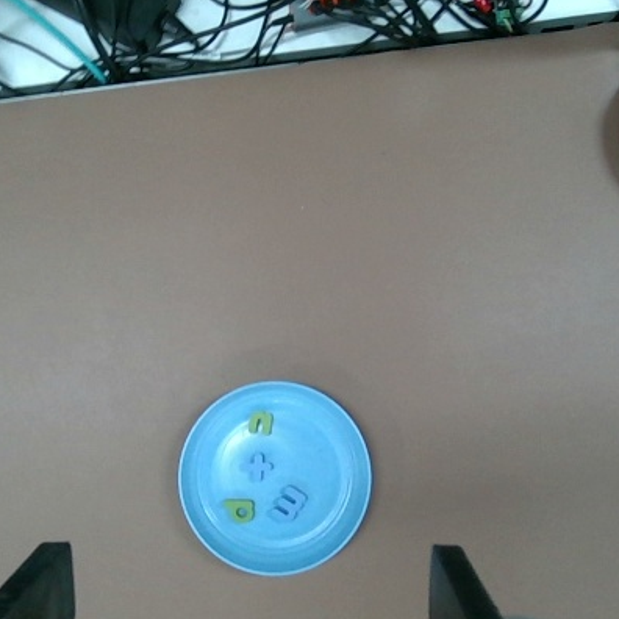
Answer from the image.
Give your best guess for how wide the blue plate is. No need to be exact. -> 0.20 metres.
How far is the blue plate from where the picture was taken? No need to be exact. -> 0.65 metres.
